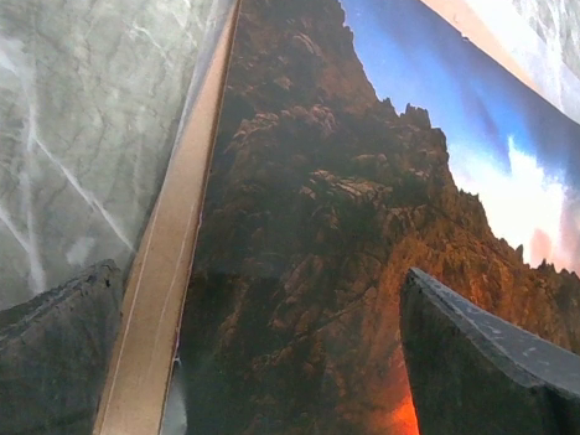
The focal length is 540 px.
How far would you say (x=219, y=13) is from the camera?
0.178m

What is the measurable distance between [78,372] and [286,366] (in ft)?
0.283

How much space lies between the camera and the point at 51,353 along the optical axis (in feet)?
0.338

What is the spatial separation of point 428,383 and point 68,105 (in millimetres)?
117

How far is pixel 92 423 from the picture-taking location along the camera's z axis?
12.6cm

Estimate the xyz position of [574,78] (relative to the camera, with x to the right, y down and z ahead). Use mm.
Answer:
(192, -94, 361)

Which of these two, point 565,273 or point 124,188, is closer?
point 124,188

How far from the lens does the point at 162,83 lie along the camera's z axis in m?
0.164

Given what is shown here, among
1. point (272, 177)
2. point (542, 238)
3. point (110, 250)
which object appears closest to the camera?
point (110, 250)

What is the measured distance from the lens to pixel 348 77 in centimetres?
21.5

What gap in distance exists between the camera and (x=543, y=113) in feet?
1.066

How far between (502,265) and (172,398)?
0.194 meters

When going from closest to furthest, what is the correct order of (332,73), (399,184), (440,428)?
(440,428), (332,73), (399,184)

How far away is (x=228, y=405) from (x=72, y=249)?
71mm

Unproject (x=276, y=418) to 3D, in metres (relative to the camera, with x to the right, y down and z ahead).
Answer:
(-0.004, 0.069, 0.185)

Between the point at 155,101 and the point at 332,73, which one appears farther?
the point at 332,73

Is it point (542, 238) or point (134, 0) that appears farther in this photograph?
point (542, 238)

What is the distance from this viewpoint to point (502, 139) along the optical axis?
0.953ft

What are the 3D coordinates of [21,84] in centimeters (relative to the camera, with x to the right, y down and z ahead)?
(-7.0, -3.5, 13.7)

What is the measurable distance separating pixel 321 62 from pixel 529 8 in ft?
0.623

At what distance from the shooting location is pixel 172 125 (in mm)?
166

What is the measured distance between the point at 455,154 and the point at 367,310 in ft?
0.313

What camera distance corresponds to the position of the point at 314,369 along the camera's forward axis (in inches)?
7.71
